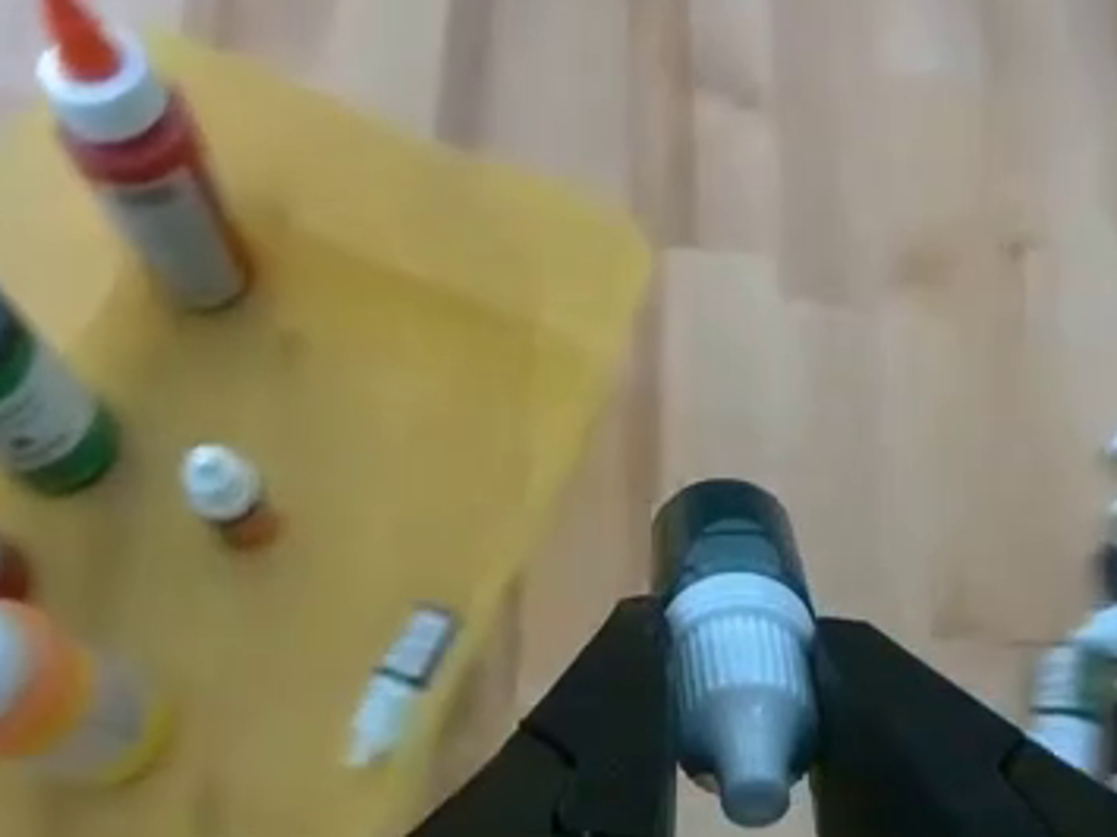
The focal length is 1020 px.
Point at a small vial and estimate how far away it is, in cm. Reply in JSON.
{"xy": [221, 479], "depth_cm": 27.9}
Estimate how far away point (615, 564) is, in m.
0.33
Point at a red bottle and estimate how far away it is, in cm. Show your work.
Position in the image: (130, 136)
Endpoints: (87, 177), (187, 112)
Apparent size = sqrt((187 - 87)**2 + (177 - 112)**2) = 119 px
Real size ~ 3.2 cm
Distance = focal length * real size / apparent size = 1020 * 3.2 / 119 = 27.4 cm
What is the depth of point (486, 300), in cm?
35.6
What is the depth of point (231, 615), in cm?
30.8
